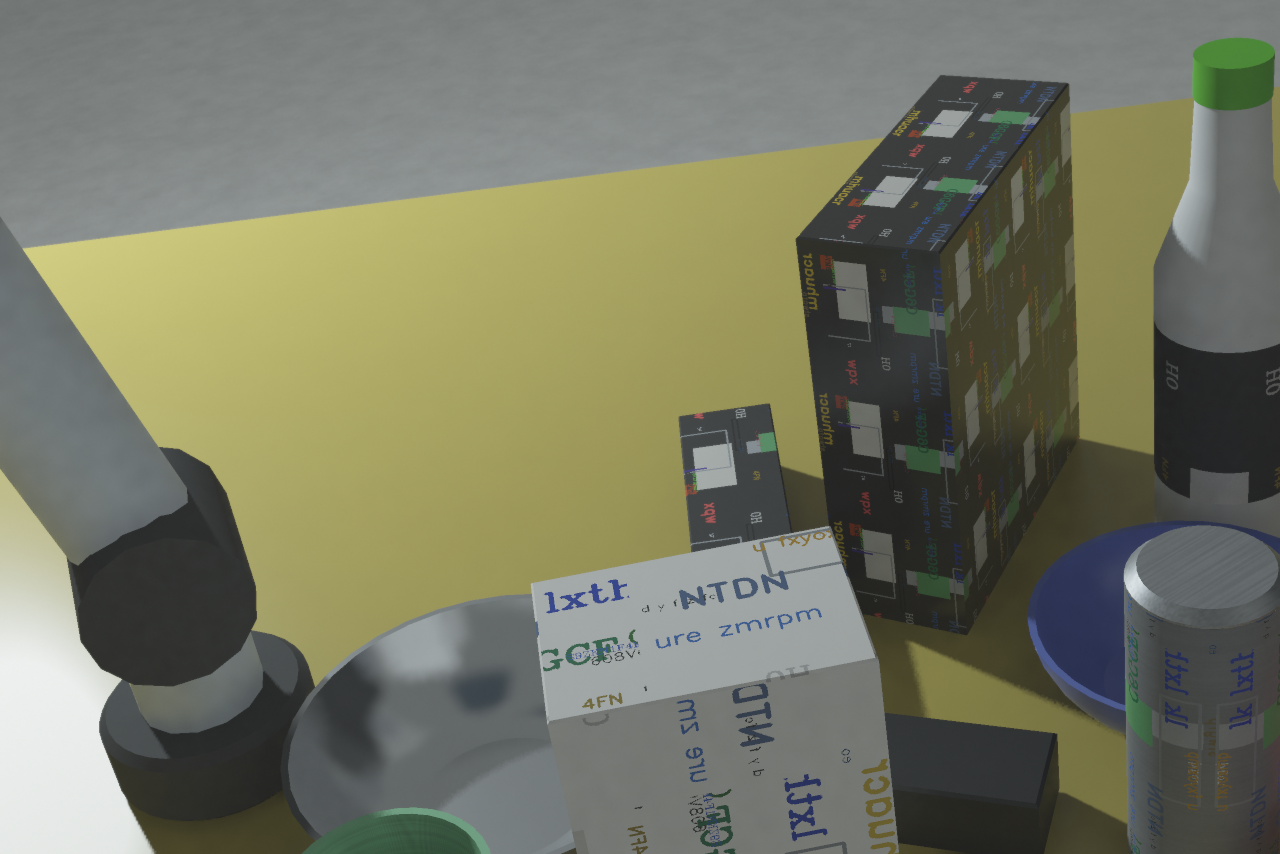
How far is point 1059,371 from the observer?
0.887 metres

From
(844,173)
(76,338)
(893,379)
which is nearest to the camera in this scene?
(76,338)

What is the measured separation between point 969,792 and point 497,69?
9.802 ft

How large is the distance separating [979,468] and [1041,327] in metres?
0.087

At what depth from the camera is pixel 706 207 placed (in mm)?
1209

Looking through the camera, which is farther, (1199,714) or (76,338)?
(76,338)

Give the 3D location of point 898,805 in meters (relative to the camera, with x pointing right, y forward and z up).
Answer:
(0.097, 0.715, -0.142)

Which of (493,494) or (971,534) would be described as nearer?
(971,534)

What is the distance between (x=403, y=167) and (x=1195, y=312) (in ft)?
8.470

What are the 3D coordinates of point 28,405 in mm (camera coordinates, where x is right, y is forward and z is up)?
(-223, 697, 8)

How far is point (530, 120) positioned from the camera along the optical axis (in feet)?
10.919

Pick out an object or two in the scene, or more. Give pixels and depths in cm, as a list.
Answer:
- box (945, 344): 74.4 cm
- block (972, 785): 70.5 cm

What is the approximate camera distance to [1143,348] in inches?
39.16

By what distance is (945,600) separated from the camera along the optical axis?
0.817 metres

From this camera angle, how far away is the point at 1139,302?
1.034 meters

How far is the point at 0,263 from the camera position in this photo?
67.9 centimetres

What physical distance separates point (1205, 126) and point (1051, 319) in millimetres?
146

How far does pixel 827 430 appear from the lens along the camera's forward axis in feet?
2.614
